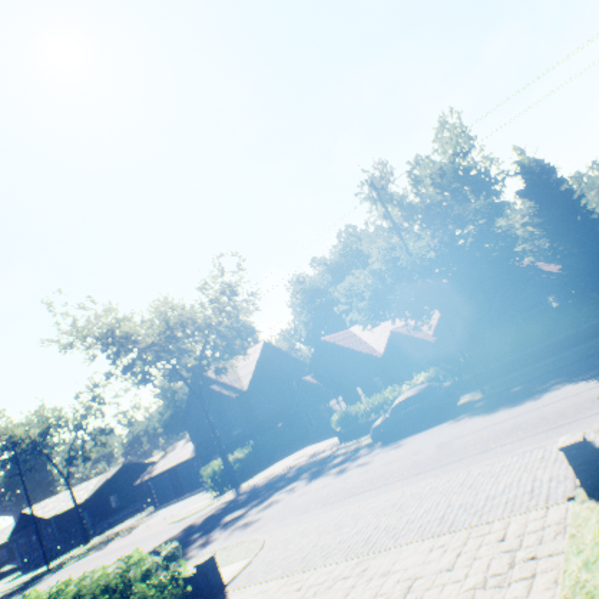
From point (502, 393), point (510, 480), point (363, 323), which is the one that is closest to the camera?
point (510, 480)

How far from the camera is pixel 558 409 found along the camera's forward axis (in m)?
13.4

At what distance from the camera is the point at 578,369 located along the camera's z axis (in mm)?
17016

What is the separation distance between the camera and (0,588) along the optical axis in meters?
54.7

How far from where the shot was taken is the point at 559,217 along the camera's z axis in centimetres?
2295

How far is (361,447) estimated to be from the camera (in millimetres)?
24893

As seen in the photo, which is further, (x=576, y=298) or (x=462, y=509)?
(x=576, y=298)

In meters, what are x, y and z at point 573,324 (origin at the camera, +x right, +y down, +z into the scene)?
(13.71, 1.25, 21.62)

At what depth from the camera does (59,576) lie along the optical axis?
1487 inches

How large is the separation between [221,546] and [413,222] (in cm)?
2031

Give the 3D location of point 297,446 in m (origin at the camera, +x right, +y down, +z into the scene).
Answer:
(0.09, 13.54, 44.39)

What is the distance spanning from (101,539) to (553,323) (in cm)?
5102

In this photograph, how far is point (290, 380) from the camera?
53371mm

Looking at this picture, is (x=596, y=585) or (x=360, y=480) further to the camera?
(x=360, y=480)

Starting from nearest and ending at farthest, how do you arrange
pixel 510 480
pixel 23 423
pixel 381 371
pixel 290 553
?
pixel 510 480
pixel 290 553
pixel 381 371
pixel 23 423

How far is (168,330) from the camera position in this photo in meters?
39.5

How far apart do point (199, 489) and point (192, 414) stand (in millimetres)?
7713

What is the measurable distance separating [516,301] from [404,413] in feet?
46.9

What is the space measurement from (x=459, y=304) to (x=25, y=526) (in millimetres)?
65566

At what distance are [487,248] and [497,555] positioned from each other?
672 inches

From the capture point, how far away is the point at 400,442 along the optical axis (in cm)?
2106

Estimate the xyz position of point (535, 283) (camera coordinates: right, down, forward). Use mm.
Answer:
(16244, -1129, 29865)

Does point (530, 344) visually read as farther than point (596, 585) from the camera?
Yes
